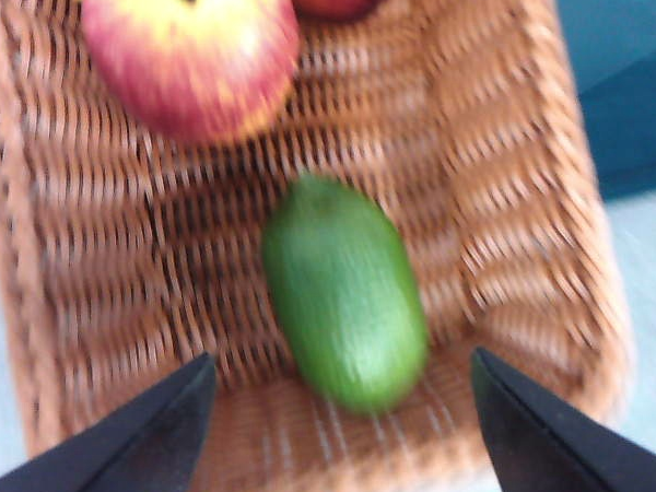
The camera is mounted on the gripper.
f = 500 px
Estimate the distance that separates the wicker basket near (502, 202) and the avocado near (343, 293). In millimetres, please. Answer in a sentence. The straight-line distance between the wicker basket near (502, 202) and the avocado near (343, 293) is 78 mm.
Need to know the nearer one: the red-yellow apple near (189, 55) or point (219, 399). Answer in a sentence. In this photo, of the red-yellow apple near (189, 55) and point (219, 399), the one closer to the camera is the red-yellow apple near (189, 55).
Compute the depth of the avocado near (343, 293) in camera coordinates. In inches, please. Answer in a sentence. The camera sees the avocado near (343, 293) at a depth of 6.4 in.
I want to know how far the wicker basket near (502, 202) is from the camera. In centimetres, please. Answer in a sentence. The depth of the wicker basket near (502, 202) is 19.4 cm.
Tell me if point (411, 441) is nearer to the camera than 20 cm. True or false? True
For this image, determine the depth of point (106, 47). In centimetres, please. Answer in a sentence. The depth of point (106, 47) is 15.8 cm.
